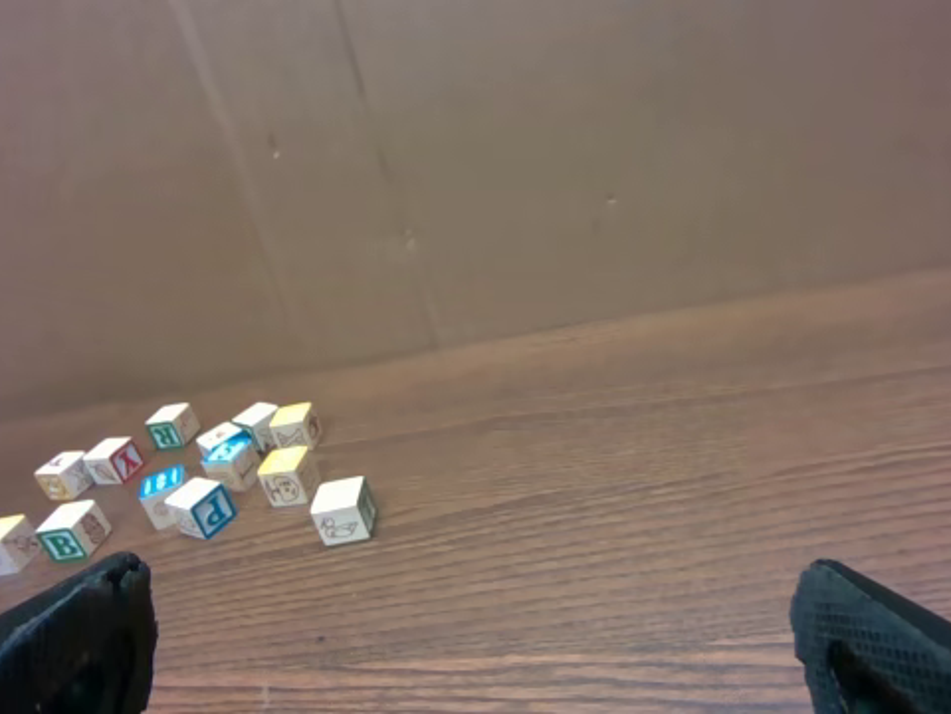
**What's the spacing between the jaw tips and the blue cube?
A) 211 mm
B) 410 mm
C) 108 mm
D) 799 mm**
B

